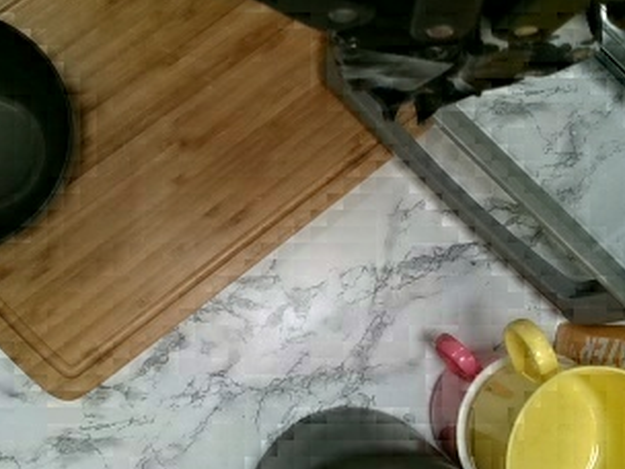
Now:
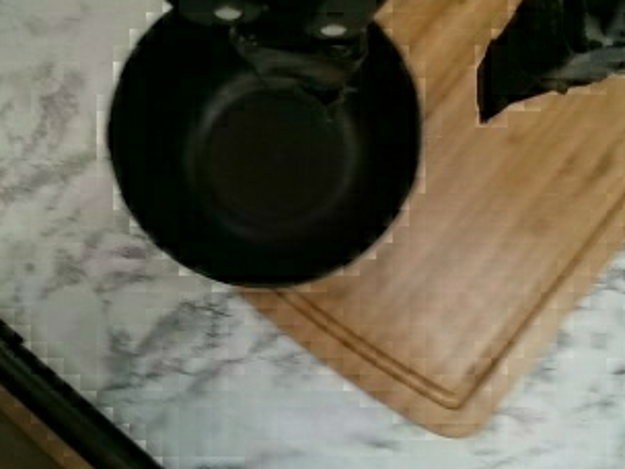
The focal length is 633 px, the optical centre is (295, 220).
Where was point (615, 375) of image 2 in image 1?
[210, 376]
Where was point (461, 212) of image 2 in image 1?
[119, 228]
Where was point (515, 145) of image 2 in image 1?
[175, 185]
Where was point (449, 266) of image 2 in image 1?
[98, 268]
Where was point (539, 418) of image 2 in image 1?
[143, 398]
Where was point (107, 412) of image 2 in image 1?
out of view
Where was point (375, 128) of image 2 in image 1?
[54, 148]
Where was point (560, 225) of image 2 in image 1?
[192, 254]
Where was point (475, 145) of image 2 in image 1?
[145, 178]
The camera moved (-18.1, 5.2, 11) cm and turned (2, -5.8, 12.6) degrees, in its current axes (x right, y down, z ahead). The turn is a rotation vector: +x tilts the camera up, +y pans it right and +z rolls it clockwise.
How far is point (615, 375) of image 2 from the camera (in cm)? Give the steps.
In image 1: (210, 376)
Lens distortion: small
Corrected for the turn = (210, 376) rotated by (-2, 5.8, -12.6) degrees = (312, 406)
Parallax in x = 312 - 615 = -303 px
Pixels from centre = 312 - 295 = 17 px
Depth = (focal length * move right - pixels from centre * move ahead) / parallax = (633 * (-18.1) - 17 * 11) / (-303) = (-11457.3 - 187) / (-303) = -11644.3 / (-303) = 38.4 cm
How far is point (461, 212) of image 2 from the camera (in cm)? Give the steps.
In image 1: (119, 228)
Lens distortion: small
Corrected for the turn = (119, 228) rotated by (-2, 5.8, -12.6) degrees = (194, 280)
Parallax in x = 194 - 461 = -267 px
Pixels from centre = 194 - 295 = -101 px
Depth = (focal length * move right - pixels from centre * move ahead) / parallax = (633 * (-18.1) - (-101) * 11) / (-267) = (-11457.3 - (-1111)) / (-267) = -10346.3 / (-267) = 38.8 cm
